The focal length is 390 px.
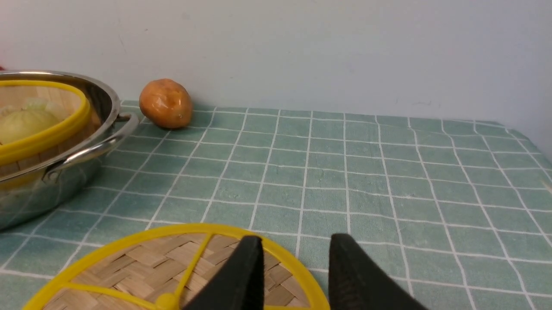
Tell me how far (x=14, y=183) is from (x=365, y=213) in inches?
11.46

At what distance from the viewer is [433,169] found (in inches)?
17.13

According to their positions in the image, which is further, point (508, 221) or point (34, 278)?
point (508, 221)

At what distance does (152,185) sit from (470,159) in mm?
353

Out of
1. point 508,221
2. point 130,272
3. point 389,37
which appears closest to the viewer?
point 130,272

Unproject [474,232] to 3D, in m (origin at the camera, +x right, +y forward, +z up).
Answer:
(0.169, 0.350, -0.063)

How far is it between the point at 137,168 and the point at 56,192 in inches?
3.78

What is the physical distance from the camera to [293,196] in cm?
39.0

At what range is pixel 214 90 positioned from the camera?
0.549 m

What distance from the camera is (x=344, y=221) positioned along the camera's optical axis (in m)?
0.362

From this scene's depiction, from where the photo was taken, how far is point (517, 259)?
0.323 meters

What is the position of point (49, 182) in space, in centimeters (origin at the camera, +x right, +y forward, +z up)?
(-19.1, 31.9, -1.7)

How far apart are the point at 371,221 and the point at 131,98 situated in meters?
0.399

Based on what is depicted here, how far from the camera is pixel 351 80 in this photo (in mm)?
515

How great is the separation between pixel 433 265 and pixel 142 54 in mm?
442

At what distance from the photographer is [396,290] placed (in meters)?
0.083

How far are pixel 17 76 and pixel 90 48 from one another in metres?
0.130

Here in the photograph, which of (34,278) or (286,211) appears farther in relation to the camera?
(286,211)

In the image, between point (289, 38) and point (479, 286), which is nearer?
point (479, 286)

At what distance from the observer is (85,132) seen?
36.3 cm

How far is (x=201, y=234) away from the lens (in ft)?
1.076

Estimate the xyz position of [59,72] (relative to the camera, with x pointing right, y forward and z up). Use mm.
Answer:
(-243, 426, 97)

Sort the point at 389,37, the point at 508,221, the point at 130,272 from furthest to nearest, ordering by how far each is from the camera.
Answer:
the point at 389,37 > the point at 508,221 > the point at 130,272
